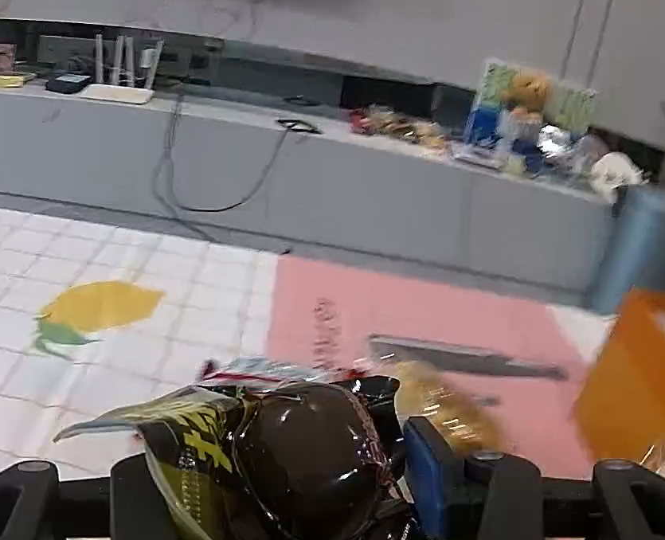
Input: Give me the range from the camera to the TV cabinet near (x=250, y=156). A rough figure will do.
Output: I'd say 5 ft.
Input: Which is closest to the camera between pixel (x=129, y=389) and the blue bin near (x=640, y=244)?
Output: That's pixel (x=129, y=389).
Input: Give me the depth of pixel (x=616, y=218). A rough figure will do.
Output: Estimated at 5 ft.
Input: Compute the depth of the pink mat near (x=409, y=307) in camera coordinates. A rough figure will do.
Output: 2 ft from the camera.
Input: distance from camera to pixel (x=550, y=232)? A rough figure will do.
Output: 6 ft or so.
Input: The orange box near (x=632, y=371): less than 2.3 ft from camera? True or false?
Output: true
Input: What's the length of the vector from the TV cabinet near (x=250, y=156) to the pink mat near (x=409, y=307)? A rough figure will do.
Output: That's roughly 4 ft.
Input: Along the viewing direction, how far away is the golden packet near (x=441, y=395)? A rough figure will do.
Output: It's 1 ft away.
